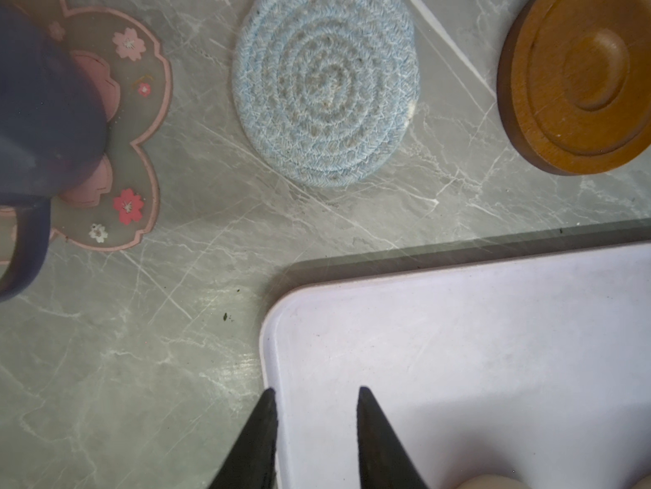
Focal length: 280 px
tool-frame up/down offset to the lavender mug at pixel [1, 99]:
8.7 cm up
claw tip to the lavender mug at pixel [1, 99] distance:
14.1 cm
